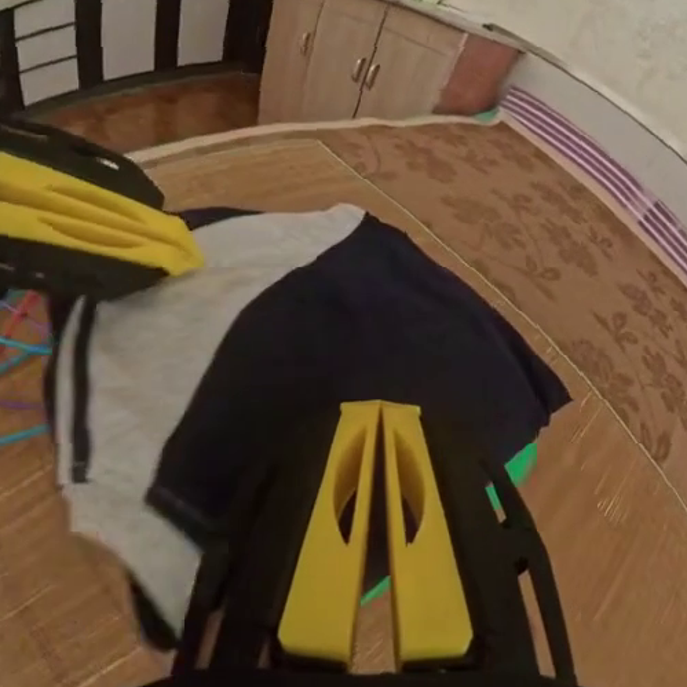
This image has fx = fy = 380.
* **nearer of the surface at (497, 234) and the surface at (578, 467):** The surface at (578, 467)
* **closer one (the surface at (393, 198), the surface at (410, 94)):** The surface at (393, 198)
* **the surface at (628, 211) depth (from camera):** 112.2 cm
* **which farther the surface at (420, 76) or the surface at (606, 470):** The surface at (420, 76)
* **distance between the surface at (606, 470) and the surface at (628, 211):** 112.7 cm
